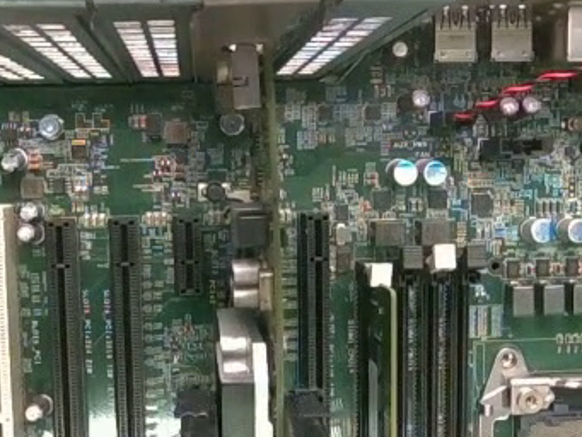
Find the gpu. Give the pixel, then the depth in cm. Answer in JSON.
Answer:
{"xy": [250, 381], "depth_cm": 15.2}

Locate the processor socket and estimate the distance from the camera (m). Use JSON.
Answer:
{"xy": [581, 429], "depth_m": 0.242}

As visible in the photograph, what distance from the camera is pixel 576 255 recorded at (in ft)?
0.783

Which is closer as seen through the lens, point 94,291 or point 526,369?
point 94,291

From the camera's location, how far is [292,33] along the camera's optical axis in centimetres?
13.9

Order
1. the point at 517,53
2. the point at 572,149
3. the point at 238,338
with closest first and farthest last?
1. the point at 238,338
2. the point at 517,53
3. the point at 572,149

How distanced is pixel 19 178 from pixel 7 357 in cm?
5.7

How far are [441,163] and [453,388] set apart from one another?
0.250 feet

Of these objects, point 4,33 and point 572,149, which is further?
point 572,149

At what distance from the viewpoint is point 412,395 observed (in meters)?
0.233

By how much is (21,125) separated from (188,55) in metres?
0.079

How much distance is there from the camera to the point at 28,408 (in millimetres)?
209

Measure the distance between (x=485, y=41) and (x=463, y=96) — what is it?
20mm

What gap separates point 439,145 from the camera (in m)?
0.229

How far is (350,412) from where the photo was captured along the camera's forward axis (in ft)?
0.759

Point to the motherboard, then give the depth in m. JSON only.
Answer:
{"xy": [137, 157], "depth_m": 0.215}

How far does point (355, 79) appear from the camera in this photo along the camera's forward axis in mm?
224

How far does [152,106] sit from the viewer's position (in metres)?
0.215

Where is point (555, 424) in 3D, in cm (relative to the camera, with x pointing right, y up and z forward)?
(9.0, -7.0, 24.1)

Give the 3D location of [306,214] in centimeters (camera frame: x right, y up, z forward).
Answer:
(0.4, 0.1, 21.8)
